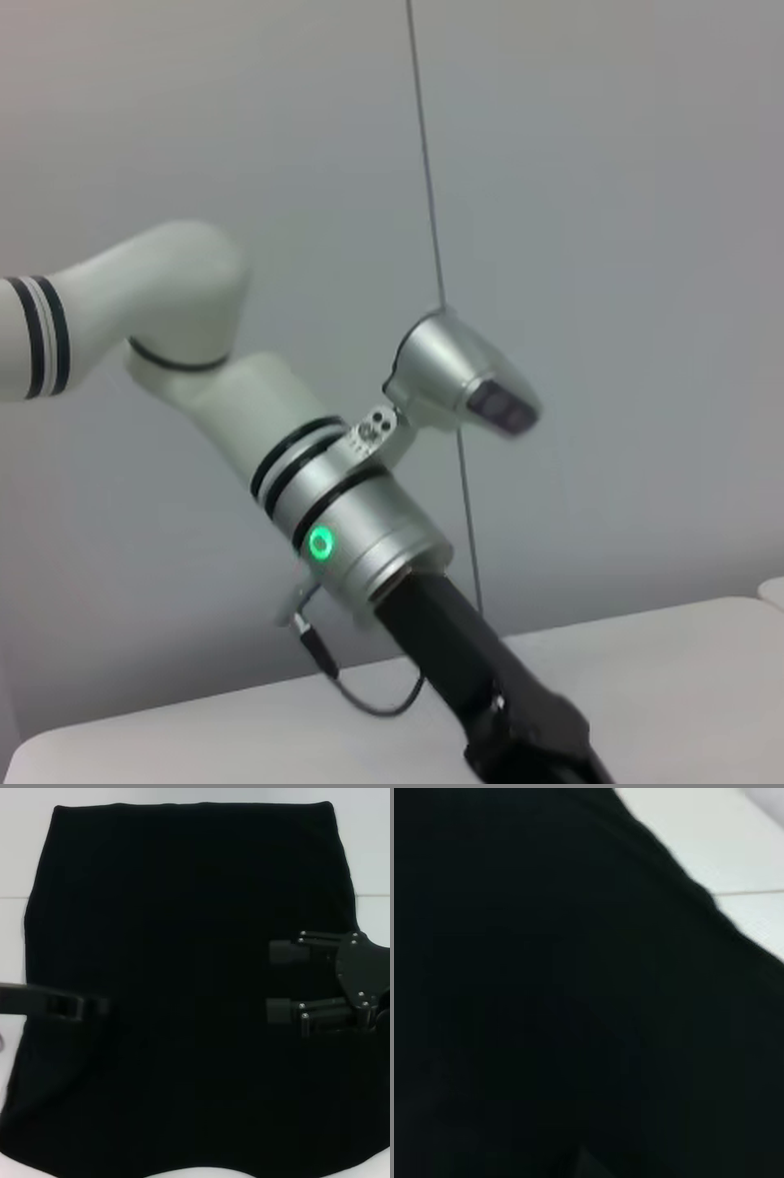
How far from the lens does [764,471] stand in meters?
0.859

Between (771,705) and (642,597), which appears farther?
(642,597)

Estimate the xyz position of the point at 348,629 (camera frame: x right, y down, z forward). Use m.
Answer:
(-0.037, 0.203, 0.842)

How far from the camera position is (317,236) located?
762 mm

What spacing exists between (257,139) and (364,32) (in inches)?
4.36

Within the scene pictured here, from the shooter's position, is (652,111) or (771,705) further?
(652,111)

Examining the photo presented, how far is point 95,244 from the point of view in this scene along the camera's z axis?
734 millimetres

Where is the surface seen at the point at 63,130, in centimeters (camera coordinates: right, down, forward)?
(-23.8, -19.0, 71.3)

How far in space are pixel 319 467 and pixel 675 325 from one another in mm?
426

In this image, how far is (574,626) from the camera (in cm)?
79.5

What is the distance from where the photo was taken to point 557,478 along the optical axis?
2.761 feet

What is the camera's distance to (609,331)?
81.6 centimetres

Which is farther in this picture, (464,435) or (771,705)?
(464,435)

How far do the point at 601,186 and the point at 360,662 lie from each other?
440mm

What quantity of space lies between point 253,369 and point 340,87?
0.988ft

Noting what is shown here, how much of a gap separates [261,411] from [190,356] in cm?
4.7

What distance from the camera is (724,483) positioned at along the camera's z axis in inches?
33.79

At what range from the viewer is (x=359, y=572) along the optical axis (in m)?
0.479

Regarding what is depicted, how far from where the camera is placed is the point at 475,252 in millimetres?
785

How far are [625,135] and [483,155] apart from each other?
0.111 meters

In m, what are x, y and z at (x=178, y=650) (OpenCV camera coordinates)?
(-0.178, 0.216, 0.820)
